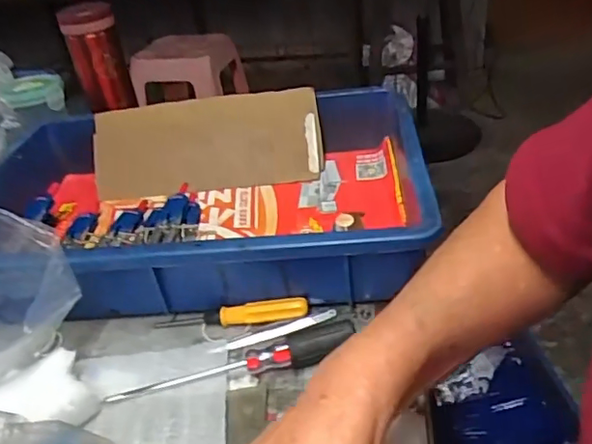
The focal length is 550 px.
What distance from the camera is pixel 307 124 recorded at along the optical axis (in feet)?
1.991

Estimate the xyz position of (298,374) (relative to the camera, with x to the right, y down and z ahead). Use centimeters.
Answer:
(0.2, 10.7, 38.7)

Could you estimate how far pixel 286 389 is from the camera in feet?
1.242

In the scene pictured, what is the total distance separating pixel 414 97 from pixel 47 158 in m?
2.182

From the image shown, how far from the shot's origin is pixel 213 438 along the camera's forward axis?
347mm

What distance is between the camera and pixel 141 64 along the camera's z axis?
1.769m

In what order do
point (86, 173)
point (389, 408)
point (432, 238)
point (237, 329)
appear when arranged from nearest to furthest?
point (389, 408)
point (432, 238)
point (237, 329)
point (86, 173)

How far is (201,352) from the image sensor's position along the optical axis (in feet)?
1.357

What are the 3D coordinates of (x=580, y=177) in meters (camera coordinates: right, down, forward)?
(0.124, -0.019, 0.235)

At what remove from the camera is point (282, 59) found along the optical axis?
282.3 centimetres

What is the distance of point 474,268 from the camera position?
291mm

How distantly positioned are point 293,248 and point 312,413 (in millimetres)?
165

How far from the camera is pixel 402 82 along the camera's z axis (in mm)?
2535

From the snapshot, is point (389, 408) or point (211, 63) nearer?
point (389, 408)

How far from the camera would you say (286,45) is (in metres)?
2.719

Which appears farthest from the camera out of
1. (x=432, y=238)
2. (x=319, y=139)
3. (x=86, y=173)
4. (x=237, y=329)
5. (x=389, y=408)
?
(x=86, y=173)

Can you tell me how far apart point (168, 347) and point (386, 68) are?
7.425 feet

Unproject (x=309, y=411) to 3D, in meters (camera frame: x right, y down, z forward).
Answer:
(0.006, 0.083, 0.241)

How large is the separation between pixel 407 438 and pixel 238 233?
278 mm

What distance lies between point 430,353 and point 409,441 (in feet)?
0.285

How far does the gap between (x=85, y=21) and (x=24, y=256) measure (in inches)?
13.02

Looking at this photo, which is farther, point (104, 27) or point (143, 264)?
point (104, 27)
